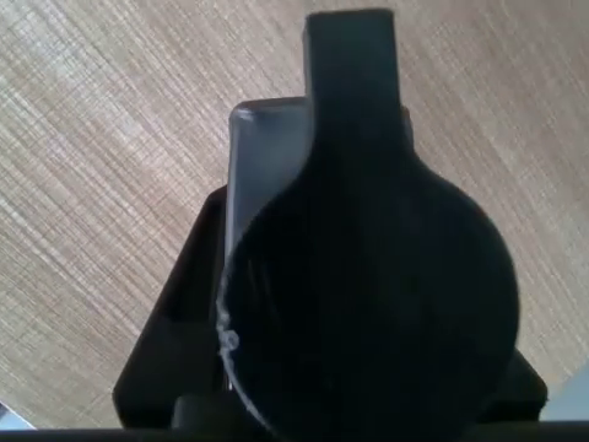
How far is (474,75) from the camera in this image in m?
0.21

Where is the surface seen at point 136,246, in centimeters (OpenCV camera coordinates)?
(-6.9, 1.1, 17.1)

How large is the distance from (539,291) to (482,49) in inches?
5.19

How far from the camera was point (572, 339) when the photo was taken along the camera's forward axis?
240mm

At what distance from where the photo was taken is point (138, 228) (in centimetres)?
17.0

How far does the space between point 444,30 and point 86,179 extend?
0.18 m

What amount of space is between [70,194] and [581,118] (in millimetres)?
261

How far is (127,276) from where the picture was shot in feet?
0.56

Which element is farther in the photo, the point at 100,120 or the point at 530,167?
the point at 530,167

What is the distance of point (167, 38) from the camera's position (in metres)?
0.17

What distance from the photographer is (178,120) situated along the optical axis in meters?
0.17

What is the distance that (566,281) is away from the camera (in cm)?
23.3

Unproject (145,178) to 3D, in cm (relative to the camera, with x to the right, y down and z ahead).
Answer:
(-6.5, -1.8, 16.9)

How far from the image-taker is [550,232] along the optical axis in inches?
8.94

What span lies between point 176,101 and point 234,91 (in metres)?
0.03

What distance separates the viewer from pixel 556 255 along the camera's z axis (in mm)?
229

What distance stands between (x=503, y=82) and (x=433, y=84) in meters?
0.04

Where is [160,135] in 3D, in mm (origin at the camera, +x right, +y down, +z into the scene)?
(-58, -37, 169)

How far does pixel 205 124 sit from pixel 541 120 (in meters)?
0.18

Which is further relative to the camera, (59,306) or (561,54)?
(561,54)
